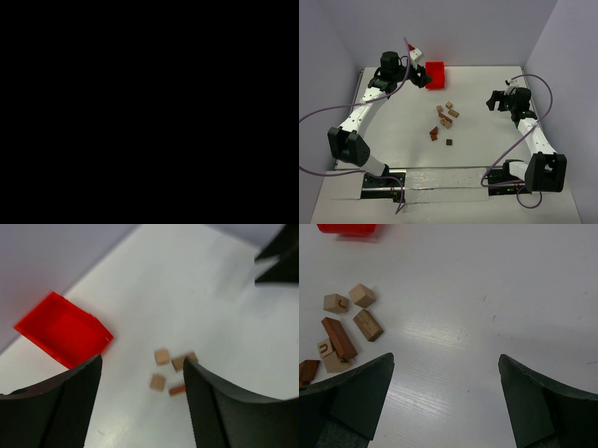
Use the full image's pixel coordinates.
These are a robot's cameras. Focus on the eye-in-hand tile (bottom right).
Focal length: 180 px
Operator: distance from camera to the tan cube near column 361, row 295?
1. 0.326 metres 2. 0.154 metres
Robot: 1
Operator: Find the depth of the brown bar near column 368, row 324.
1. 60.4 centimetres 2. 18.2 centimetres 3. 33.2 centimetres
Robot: 3
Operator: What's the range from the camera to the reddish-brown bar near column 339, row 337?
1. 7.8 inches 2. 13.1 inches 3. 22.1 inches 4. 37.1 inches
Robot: 2
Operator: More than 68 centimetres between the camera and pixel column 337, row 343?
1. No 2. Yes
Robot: 1
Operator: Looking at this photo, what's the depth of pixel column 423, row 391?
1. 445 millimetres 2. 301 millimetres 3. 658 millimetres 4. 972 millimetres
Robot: 2
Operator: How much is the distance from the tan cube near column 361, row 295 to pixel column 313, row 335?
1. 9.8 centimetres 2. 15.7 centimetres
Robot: 2
